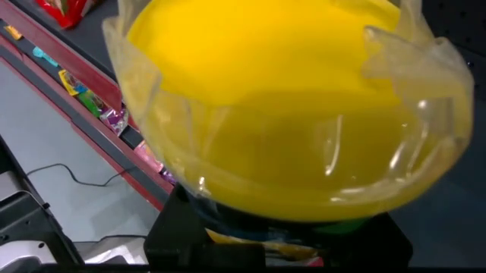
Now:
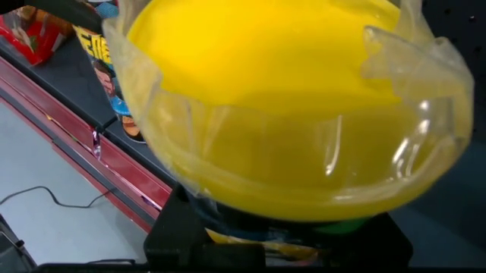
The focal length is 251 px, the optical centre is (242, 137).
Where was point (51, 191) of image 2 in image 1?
[69, 168]
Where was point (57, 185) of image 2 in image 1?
[75, 163]
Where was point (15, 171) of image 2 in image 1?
[37, 148]
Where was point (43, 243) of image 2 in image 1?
[62, 217]
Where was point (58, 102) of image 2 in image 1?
[87, 64]
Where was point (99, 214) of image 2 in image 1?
[114, 192]
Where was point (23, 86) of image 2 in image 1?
[53, 49]
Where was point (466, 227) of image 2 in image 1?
out of view
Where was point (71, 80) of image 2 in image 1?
[100, 43]
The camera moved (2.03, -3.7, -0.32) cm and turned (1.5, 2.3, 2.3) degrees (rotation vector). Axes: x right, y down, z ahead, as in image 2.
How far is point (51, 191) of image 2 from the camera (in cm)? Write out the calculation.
Match in image 1: (69, 168)
Lens distortion: small
With the camera's turn undone = (69, 168) rotated by (-1.5, -2.3, -2.3) degrees = (55, 183)
Shift in y = 183 − 191 = -8 px, too small to triangulate
Estimated depth ≈ 118.5 cm
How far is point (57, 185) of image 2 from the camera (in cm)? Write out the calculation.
Match in image 1: (75, 163)
Lens distortion: small
With the camera's turn undone = (75, 163) rotated by (-1.5, -2.3, -2.3) degrees = (61, 178)
Shift in y = 178 − 185 = -7 px, too small to triangulate
Estimated depth ≈ 119.8 cm
